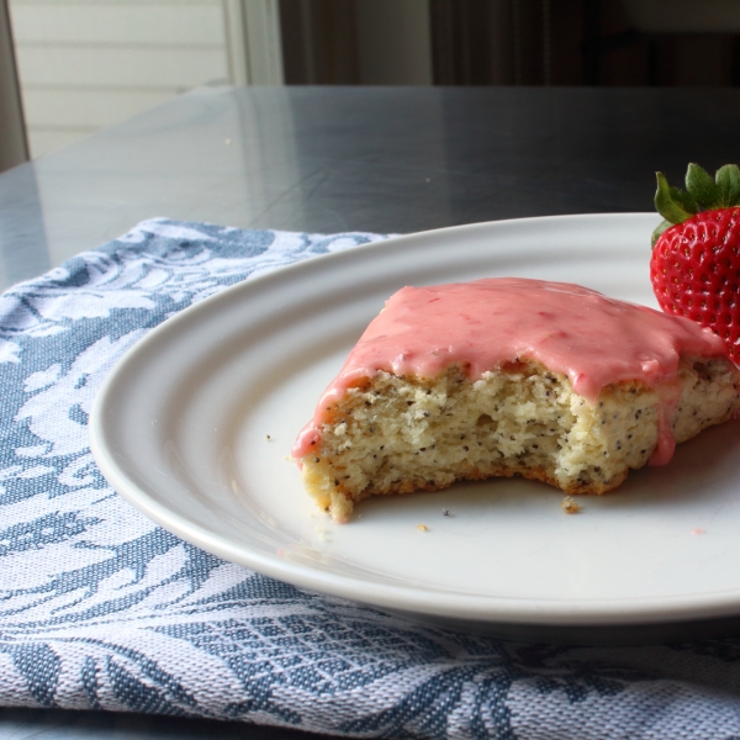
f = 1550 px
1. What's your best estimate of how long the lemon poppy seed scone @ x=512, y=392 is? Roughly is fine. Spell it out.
nine centimetres
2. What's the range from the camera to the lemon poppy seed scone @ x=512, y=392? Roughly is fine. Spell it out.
thirty-four centimetres
